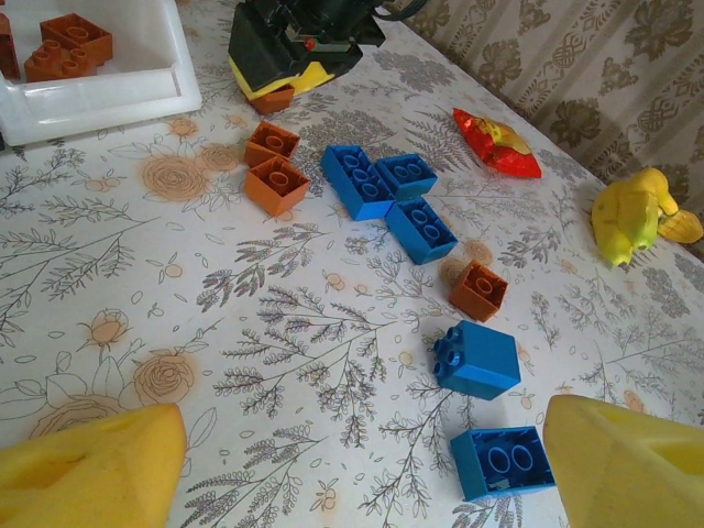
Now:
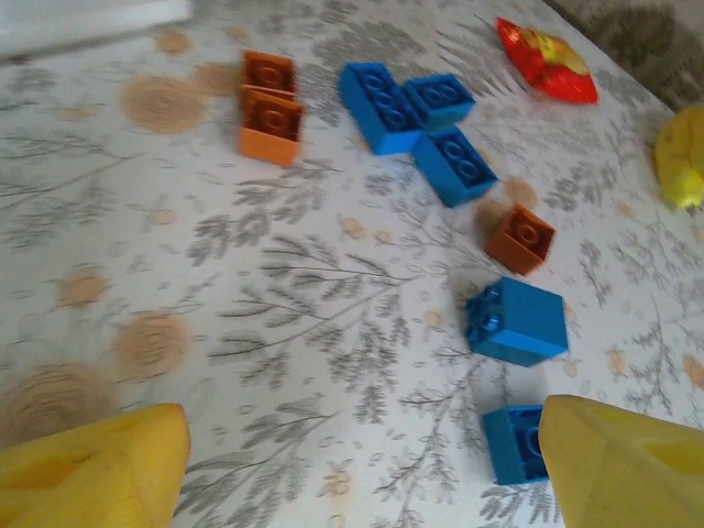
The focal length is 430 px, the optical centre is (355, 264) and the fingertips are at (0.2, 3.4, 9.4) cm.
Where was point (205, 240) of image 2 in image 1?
[211, 290]
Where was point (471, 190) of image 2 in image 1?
[435, 250]
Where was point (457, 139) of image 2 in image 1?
[422, 207]
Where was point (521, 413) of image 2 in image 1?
[483, 437]
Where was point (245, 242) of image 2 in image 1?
[245, 292]
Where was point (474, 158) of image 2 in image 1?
[437, 223]
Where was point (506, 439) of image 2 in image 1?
[472, 460]
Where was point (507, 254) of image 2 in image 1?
[468, 303]
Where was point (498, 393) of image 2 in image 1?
[464, 422]
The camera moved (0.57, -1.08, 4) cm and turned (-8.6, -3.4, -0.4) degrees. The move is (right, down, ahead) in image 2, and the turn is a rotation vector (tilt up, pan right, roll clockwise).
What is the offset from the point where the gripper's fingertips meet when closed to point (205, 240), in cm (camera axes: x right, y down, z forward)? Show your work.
In image 1: (211, 290)
Lens distortion: small
Corrected for the turn = (211, 290) rotated by (8.6, 3.4, 0.4) degrees = (239, 225)
Shift in x = 239 - 205 = 34 px
Pixels from centre = 239 - 355 = -116 px
Depth = (focal length * move right - pixels from centre * move ahead) / shift = (430 * 0.57 - (-116) * 4) / 34 = (245.1 - (-464)) / 34 = 709.1 / 34 = 20.9 cm
Right of the camera = (x - centre x) * depth / focal length = (205 - 355) * 20.9 / 430 = -7.3 cm
Down from the camera = (y - centre y) * depth / focal length = (240 - 264) * 20.9 / 430 = -1.2 cm
Offset = (right, down, depth) - fingertips = (-7.3, -1.2, 20.9) - (0.2, 3.4, 9.4) = (-7.5, -4.6, 11.5) cm
Would the fingertips close on that exact spot? no
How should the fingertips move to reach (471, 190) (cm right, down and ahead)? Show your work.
In image 1: (435, 250)
Lens distortion: small
Corrected for the turn = (435, 250) rotated by (8.6, 3.4, 0.4) degrees = (464, 185)
Shift in x = 464 - 471 = -7 px, too small to triangulate
Depth by eye ~ 26.0 cm
Right of the camera = (x - centre x) * depth / focal length = (471 - 355) * 26.0 / 430 = 7.0 cm
Down from the camera = (y - centre y) * depth / focal length = (190 - 264) * 26.0 / 430 = -4.5 cm
Offset = (right, down, depth) - fingertips = (7.0, -4.5, 26.0) - (0.2, 3.4, 9.4) = (6.8, -7.9, 16.6) cm
Would the fingertips close on that exact spot? no
